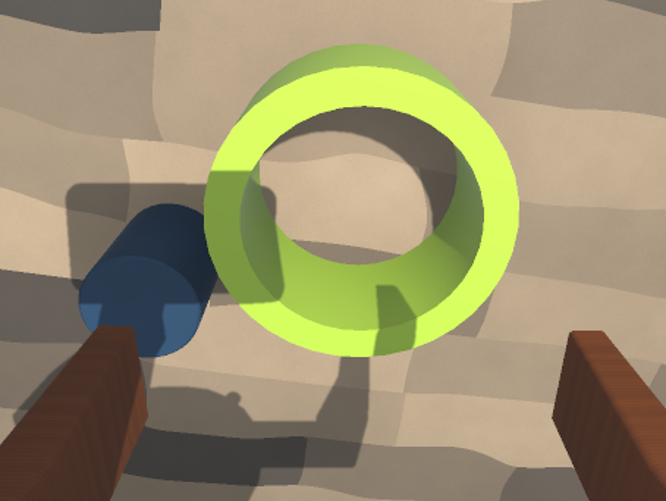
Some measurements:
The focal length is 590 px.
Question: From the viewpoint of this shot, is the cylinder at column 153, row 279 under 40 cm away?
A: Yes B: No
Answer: A

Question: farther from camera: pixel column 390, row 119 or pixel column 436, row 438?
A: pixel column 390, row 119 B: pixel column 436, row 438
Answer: B

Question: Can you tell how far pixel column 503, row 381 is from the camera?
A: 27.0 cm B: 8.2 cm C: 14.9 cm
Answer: A

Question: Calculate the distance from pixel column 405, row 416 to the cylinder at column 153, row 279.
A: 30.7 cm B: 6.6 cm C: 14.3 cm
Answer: C

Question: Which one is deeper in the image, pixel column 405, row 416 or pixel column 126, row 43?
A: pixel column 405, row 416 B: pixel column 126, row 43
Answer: A

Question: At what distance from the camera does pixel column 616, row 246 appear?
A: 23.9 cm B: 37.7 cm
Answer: A

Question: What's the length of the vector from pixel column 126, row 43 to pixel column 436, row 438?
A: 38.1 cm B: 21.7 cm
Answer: B

